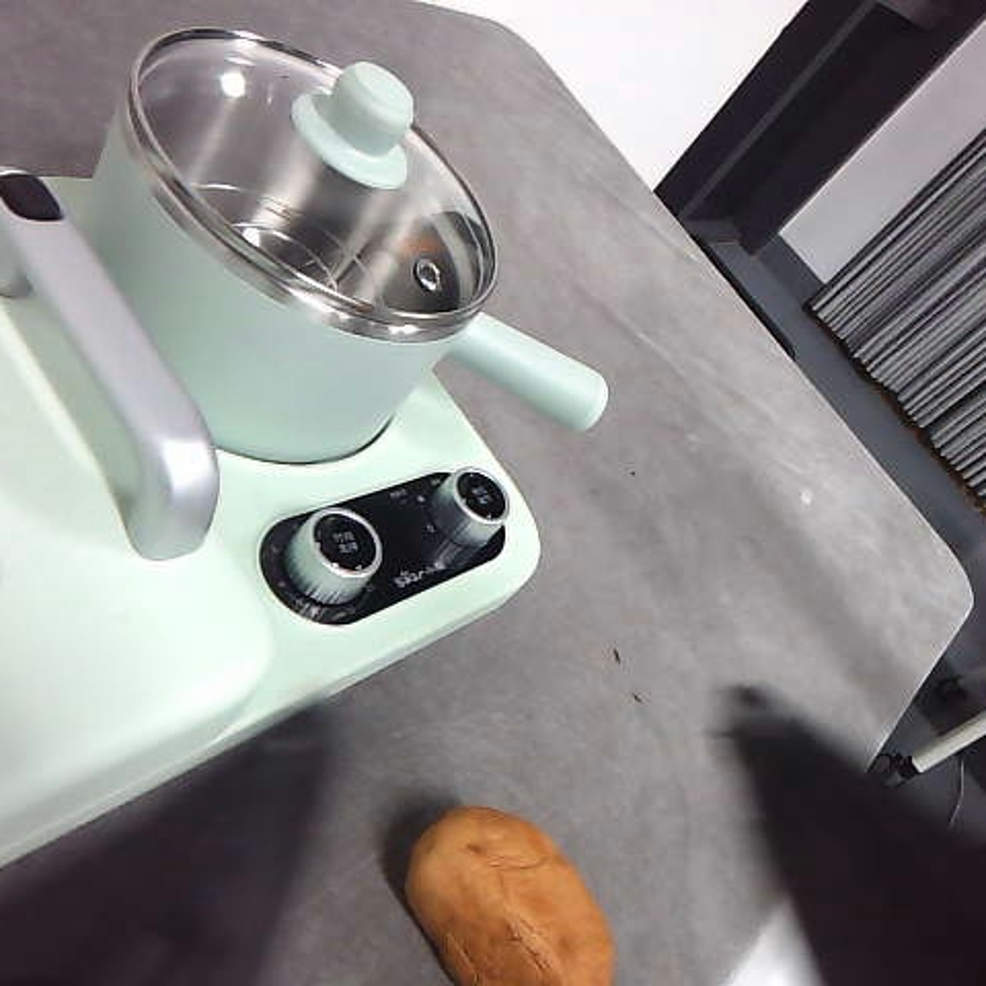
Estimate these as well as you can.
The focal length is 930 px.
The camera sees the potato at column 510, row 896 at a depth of 0.360 metres.
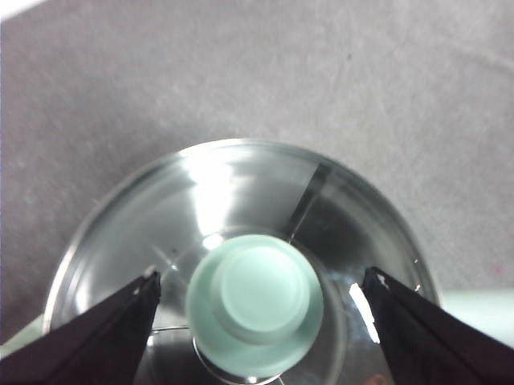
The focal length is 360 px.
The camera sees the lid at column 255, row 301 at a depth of 0.107 metres.
